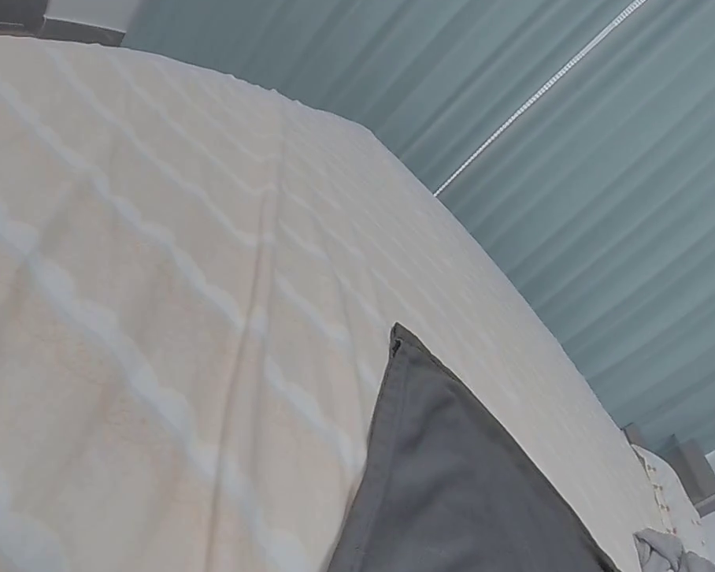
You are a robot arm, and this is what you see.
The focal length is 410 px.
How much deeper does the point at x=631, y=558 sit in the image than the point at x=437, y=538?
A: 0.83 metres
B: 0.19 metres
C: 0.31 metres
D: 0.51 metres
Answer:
C
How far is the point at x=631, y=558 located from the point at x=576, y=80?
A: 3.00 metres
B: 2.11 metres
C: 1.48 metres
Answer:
C
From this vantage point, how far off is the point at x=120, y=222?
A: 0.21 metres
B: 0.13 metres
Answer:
A
